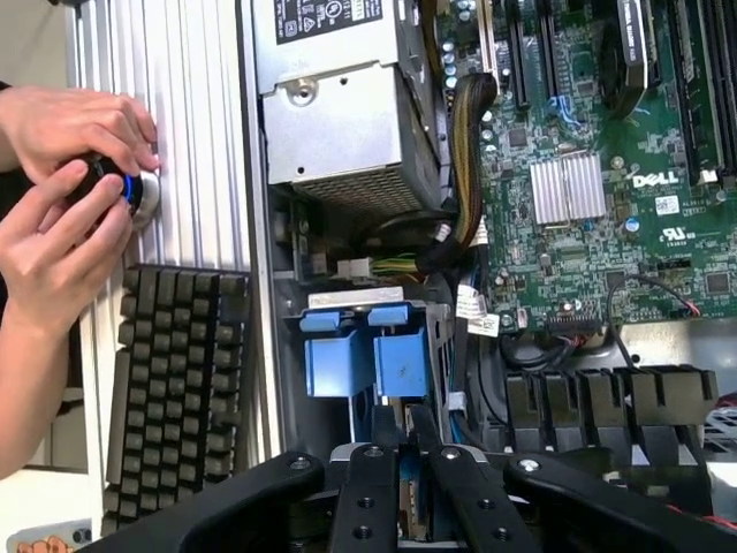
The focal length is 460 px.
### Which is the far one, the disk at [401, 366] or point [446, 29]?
point [446, 29]

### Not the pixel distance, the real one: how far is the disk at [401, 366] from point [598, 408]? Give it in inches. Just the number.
4.5

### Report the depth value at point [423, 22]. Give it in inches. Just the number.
11.9

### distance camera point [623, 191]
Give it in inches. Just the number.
11.9

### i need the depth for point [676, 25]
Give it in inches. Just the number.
11.4

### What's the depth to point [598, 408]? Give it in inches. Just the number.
9.2

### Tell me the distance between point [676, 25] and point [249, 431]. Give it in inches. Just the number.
17.0

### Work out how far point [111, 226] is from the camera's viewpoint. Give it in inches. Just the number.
14.6

